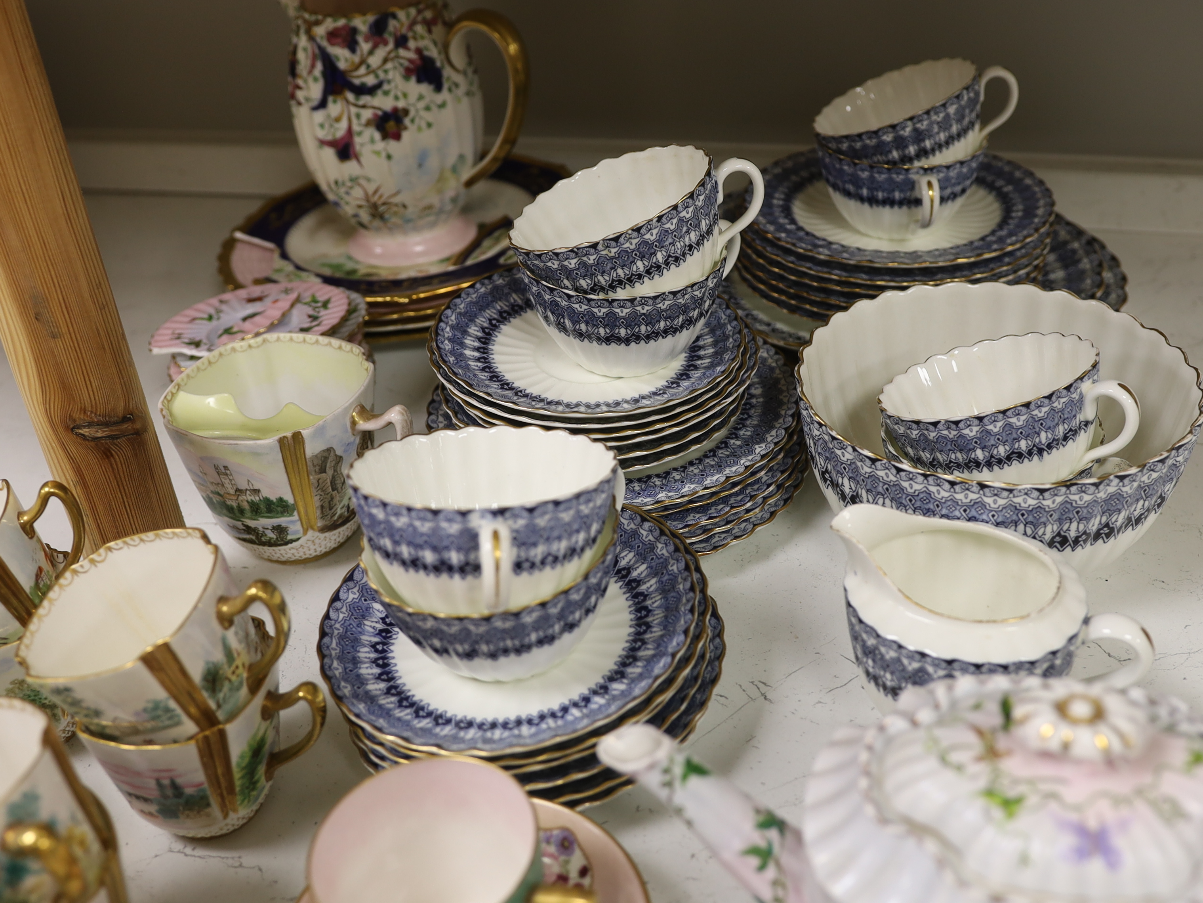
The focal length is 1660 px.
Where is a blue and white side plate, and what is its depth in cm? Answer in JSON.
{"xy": [530, 702], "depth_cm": 58.1}
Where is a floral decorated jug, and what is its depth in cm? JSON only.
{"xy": [396, 110], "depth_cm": 83.2}
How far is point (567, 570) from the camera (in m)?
0.571
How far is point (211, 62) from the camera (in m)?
1.049
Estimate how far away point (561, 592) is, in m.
0.563
